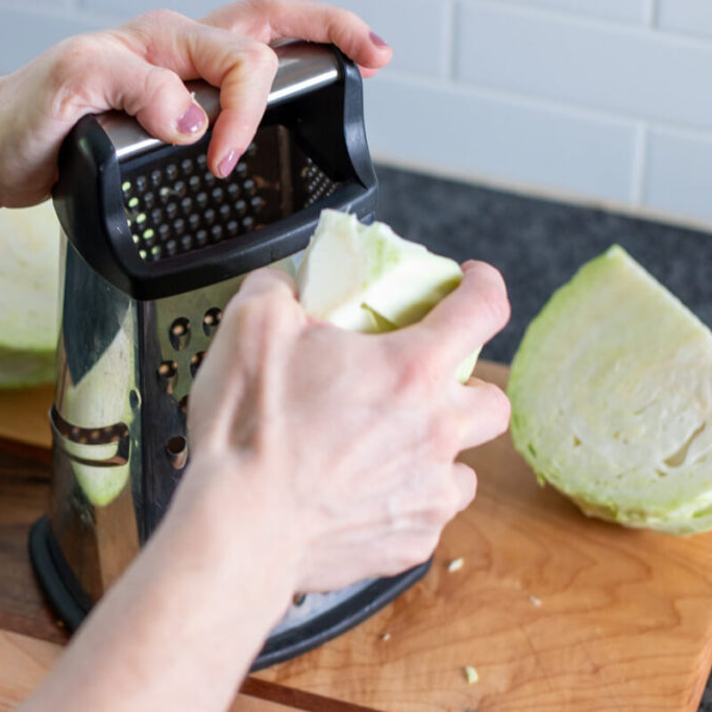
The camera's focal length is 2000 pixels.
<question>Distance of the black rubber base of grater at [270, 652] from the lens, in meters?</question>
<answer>Approx. 0.766 m.</answer>
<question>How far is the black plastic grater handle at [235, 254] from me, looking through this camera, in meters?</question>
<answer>Approx. 0.700 m.</answer>
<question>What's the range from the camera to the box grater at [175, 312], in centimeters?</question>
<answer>Approx. 70.9 cm.</answer>
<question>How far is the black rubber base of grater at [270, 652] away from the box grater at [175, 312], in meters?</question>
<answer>Approx. 0.146 m.</answer>
